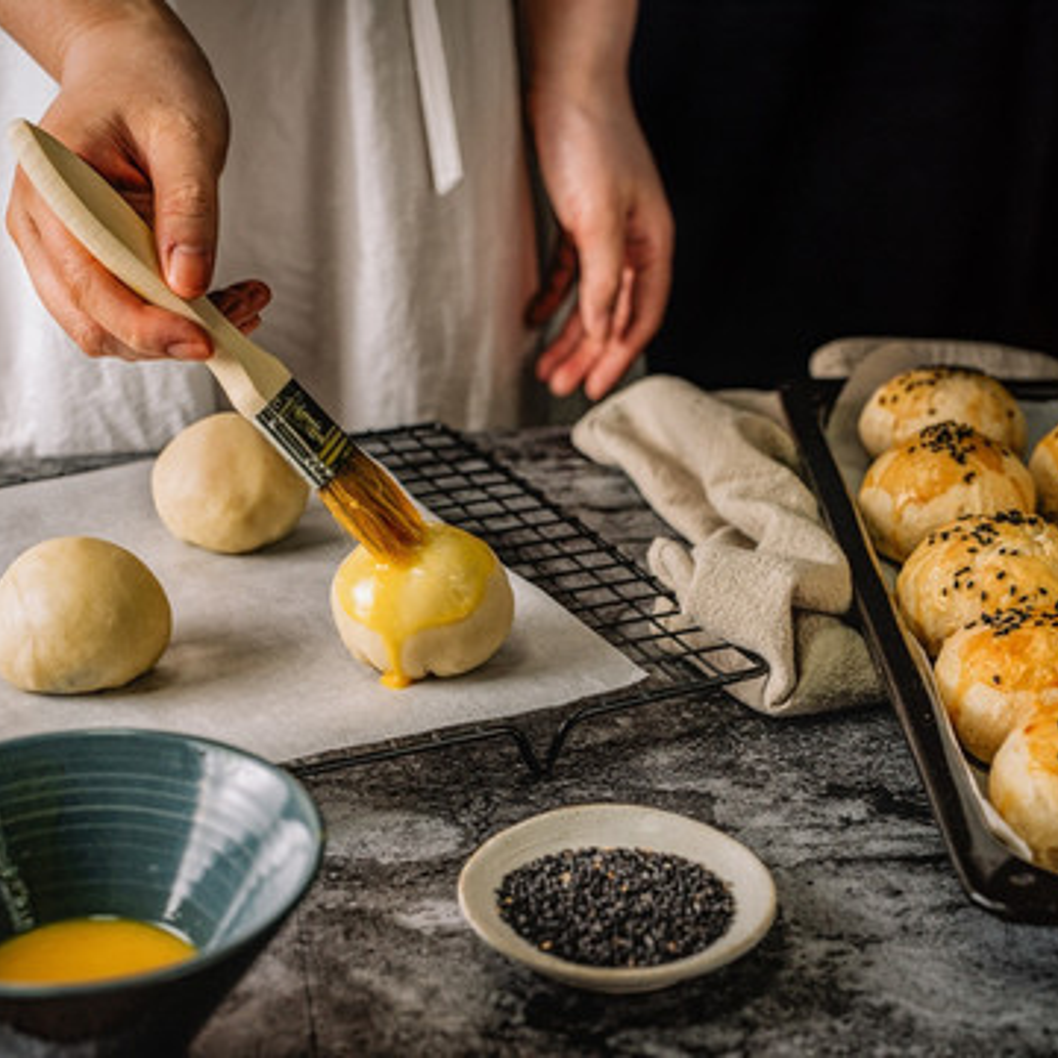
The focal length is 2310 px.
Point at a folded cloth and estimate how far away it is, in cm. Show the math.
Pixel: (739, 536)
Opposite edges: (642, 380), (844, 706)
Span in the image = √((844 − 642)² + (706 − 380)²) = 384 px
Actual span ≈ 13.8 cm
Depth = focal length × actual span / span in the image = 2310 × 13.8 / 384 = 83.0 cm
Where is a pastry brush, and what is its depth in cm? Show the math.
Pixel: (233, 348)
Opposite edges: (10, 124), (409, 548)
Span in the image = √((409 − 10)² + (548 − 124)²) = 582 px
Actual span ≈ 18.1 cm
Depth = focal length × actual span / span in the image = 2310 × 18.1 / 582 = 71.8 cm
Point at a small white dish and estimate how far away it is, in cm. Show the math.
Pixel: (618, 836)
Opposite edges: (459, 880), (774, 897)
Span in the image = √((774 − 459)² + (897 − 880)²) = 315 px
Actual span ≈ 8.6 cm
Depth = focal length × actual span / span in the image = 2310 × 8.6 / 315 = 63.1 cm
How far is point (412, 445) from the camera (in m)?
0.946
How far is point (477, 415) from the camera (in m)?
1.030
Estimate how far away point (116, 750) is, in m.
0.581
